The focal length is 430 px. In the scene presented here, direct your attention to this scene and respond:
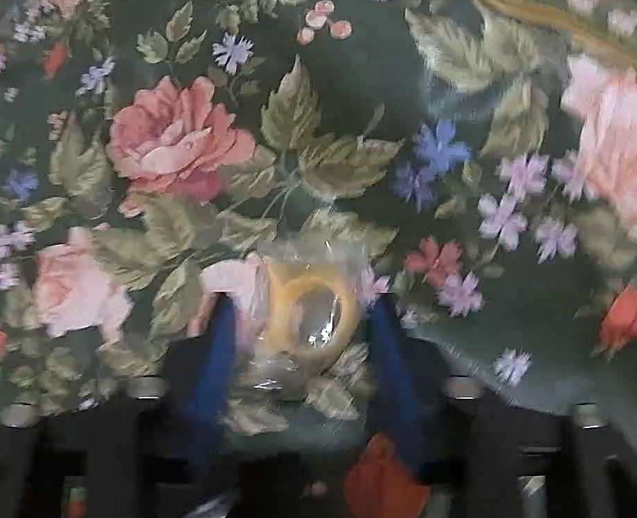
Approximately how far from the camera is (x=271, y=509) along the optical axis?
0.112 metres

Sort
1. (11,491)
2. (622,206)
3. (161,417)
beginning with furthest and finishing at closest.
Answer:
(622,206) → (161,417) → (11,491)

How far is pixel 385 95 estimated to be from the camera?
140 mm

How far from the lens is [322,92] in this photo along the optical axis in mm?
147

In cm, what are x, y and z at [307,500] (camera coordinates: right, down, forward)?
(-0.2, 7.1, 11.3)

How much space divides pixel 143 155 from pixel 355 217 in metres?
0.093

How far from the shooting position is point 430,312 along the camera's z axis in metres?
0.134

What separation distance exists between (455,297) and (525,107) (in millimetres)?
68

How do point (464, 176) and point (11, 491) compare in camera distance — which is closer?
point (11, 491)

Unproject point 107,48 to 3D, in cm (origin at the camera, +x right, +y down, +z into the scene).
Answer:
(-10.6, -10.3, 17.8)

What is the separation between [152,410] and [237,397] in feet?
0.198

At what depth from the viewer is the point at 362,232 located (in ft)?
0.470

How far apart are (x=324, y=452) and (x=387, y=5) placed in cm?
15.6

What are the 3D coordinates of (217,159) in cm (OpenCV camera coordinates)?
(-3.9, -3.8, 15.9)

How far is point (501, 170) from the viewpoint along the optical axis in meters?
0.131

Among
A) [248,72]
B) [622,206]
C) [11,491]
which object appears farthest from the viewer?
[248,72]

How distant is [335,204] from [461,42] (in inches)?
2.95

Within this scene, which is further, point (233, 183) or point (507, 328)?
point (233, 183)

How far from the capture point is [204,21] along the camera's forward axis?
0.521ft

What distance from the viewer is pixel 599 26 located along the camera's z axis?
126 mm

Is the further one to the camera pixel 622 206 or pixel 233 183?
pixel 233 183

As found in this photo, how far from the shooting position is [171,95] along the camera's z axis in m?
0.163

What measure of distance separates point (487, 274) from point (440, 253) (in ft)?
0.057
